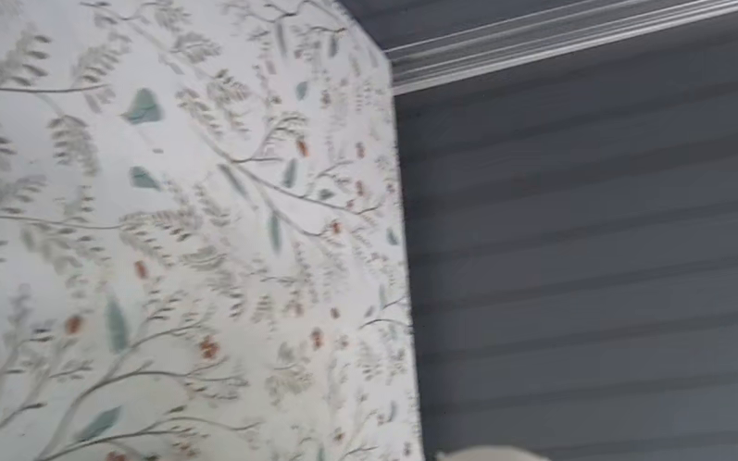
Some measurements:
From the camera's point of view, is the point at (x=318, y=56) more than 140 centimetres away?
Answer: no
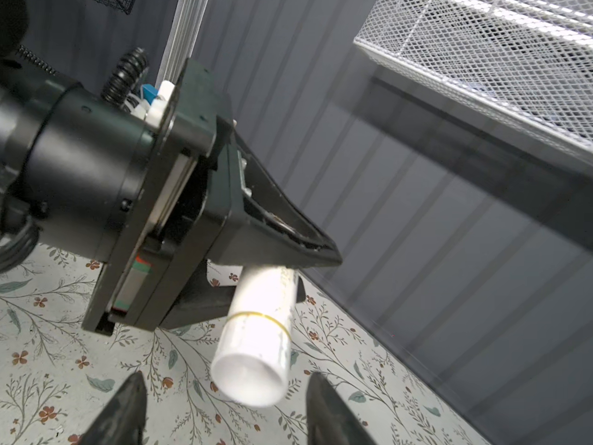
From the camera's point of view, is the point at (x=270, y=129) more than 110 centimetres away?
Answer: no
